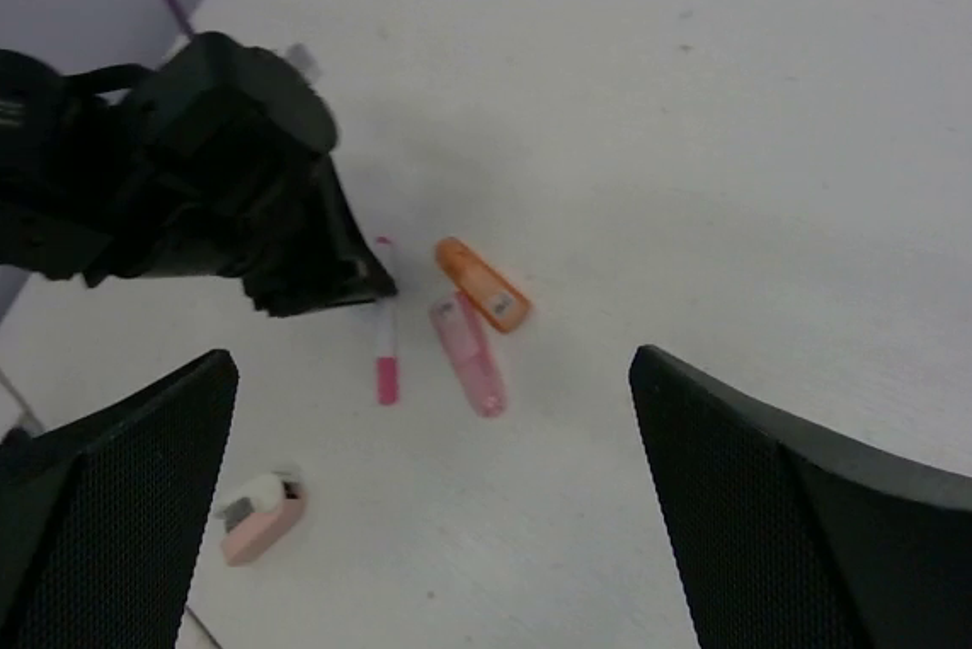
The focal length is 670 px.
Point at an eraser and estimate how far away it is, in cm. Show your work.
Position in the image: (261, 515)
Endpoints: (222, 542), (300, 484)
Apparent size = √((300 - 222)² + (542 - 484)²) = 97 px
Actual size ≈ 6.1 cm
Depth = focal length · actual size / apparent size = 670 · 6.1 / 97 = 42.1 cm
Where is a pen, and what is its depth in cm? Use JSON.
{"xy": [385, 353], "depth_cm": 45.7}
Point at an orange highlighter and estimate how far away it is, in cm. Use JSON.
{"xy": [482, 281], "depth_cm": 43.0}
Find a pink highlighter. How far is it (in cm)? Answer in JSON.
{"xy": [465, 353], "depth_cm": 41.7}
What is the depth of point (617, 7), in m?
0.474
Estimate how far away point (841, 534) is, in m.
0.074
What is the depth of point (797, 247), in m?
0.357
